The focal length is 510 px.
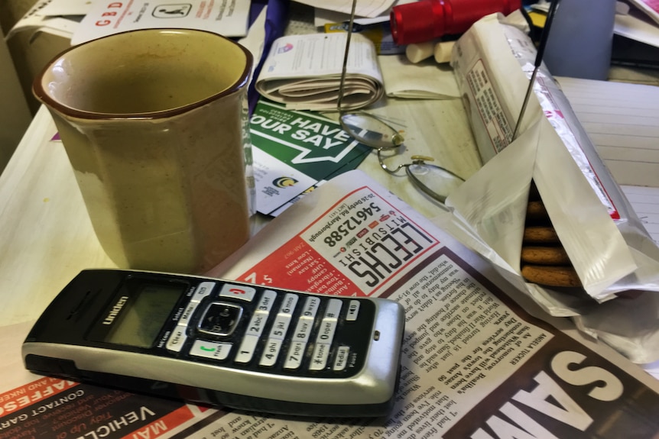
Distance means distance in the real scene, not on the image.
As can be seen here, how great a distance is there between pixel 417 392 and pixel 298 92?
1.13 feet

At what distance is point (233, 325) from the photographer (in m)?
0.27

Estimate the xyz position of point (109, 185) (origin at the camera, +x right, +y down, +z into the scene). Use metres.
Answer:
(-0.12, -0.02, 0.27)

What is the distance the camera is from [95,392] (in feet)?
0.86

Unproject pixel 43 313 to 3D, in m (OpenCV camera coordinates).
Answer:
(-0.16, 0.05, 0.28)

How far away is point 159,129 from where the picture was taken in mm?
251

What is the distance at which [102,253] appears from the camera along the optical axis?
350 mm

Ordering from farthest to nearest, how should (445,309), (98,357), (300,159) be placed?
(300,159)
(445,309)
(98,357)

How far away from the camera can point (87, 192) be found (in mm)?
290

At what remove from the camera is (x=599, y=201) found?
0.28 metres

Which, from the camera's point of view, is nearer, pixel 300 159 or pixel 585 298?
pixel 585 298

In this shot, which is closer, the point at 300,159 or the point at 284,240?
the point at 284,240

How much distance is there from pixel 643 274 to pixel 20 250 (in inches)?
15.2

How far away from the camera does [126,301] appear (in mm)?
285

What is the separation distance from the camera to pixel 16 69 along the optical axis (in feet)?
2.51

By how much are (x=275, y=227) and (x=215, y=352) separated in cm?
12

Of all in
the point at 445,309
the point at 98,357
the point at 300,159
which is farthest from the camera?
the point at 300,159

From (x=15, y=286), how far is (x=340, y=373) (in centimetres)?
22

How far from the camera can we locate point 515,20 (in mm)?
539

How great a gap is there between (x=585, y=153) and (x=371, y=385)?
0.23 m

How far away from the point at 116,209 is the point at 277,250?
106 millimetres

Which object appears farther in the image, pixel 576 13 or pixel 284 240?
pixel 576 13

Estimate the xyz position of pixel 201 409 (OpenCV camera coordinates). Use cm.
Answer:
(-6, 10, 26)
